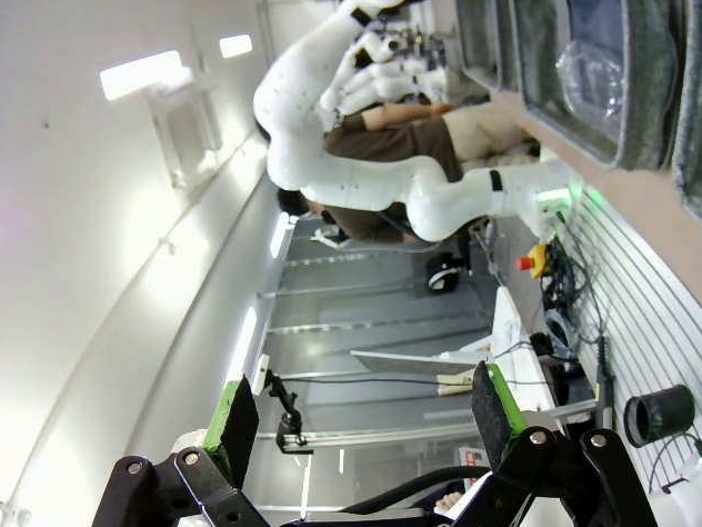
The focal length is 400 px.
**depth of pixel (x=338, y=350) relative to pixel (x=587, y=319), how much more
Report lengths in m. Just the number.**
3.25

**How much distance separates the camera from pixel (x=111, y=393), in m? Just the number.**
1.87

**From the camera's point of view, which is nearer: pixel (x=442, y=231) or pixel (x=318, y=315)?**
pixel (x=442, y=231)

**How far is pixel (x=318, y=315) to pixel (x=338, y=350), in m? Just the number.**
0.50

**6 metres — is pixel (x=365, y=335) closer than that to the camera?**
Yes

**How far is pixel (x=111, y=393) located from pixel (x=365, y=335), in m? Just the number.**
2.72

